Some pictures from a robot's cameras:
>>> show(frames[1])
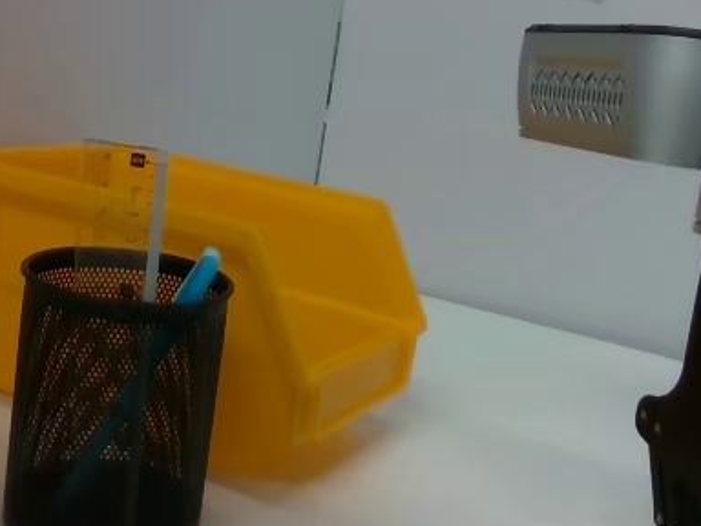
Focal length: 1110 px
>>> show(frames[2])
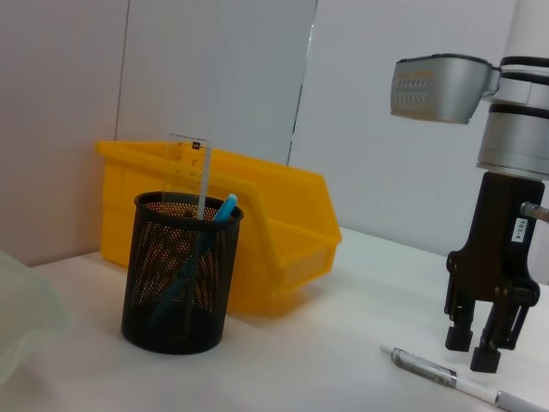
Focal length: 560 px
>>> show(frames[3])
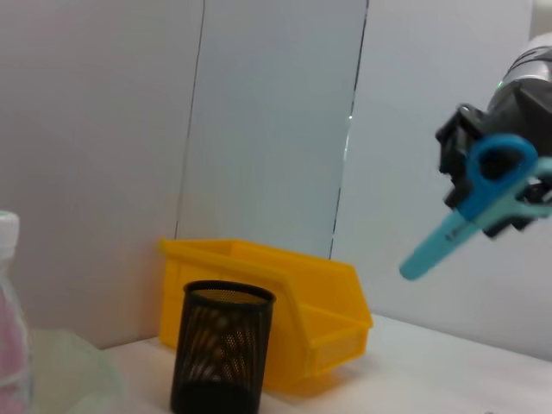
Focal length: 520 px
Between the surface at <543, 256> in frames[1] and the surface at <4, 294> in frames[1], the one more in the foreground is the surface at <4, 294> in frames[1].
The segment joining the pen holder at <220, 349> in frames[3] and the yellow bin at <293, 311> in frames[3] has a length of 9.0 cm.
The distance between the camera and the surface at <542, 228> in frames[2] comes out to 80.7 cm.
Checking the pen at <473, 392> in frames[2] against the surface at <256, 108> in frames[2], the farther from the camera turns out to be the surface at <256, 108> in frames[2].
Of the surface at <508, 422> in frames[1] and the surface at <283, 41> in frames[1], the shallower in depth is the surface at <508, 422> in frames[1].
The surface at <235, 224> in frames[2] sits 41.4 cm from the camera.
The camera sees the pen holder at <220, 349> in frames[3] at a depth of 43.4 cm.
